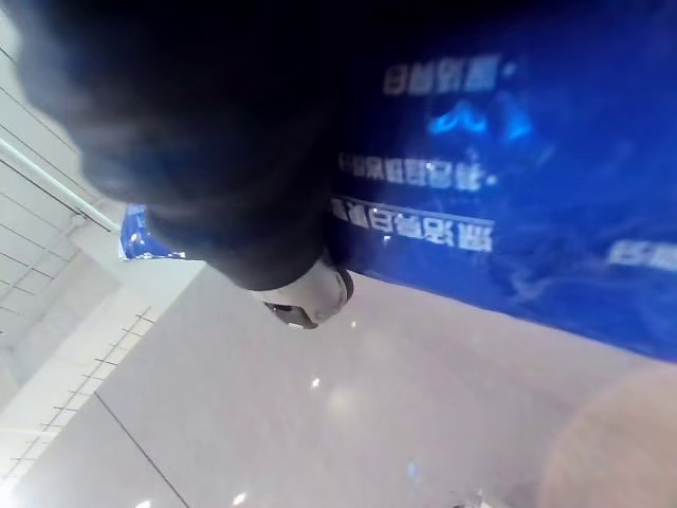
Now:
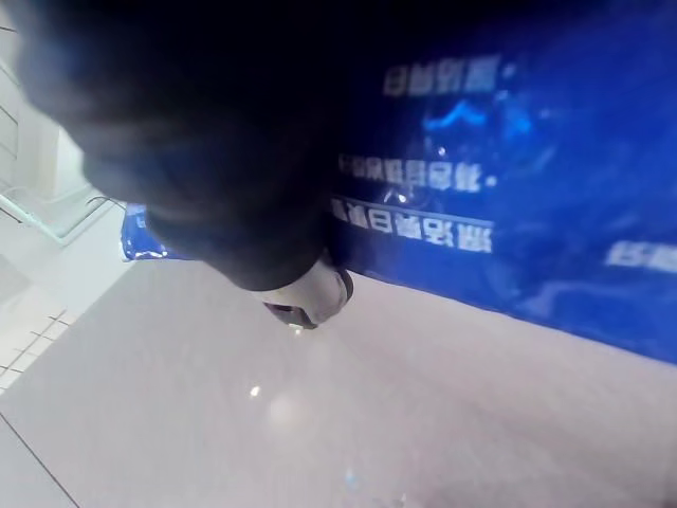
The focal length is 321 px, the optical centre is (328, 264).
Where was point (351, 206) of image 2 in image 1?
on the gripper
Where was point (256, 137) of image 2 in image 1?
on the gripper
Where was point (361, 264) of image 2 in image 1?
on the gripper
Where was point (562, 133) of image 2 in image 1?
on the gripper
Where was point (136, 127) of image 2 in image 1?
on the gripper
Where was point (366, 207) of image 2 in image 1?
on the gripper
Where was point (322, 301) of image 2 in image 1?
on the gripper
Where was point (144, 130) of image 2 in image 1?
on the gripper
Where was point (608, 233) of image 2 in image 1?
on the gripper
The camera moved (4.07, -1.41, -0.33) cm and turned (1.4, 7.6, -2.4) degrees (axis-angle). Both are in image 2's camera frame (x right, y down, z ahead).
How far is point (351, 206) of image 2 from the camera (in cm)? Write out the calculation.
Same point in image 1: it moves with the camera, so can't triangulate
Depth: about 7.5 cm
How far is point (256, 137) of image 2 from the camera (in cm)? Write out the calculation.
Same point in image 1: it moves with the camera, so can't triangulate
Depth: about 5.2 cm
